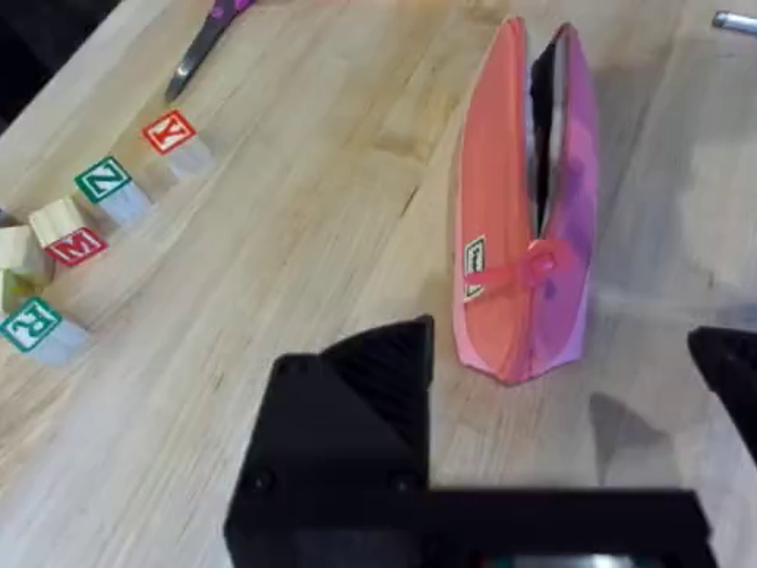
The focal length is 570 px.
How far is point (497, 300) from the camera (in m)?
0.31
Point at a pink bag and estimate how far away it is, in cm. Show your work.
Position in the image: (527, 155)
Edge pixels: (458, 198), (595, 205)
Span in pixels = √((595 − 458)² + (205 − 198)²) = 137 px
Real span ≈ 8.2 cm
Depth = focal length × real span ÷ span in pixels = 570 × 8.2 ÷ 137 = 34.1 cm
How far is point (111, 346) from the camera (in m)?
0.37
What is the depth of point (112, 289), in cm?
38.8
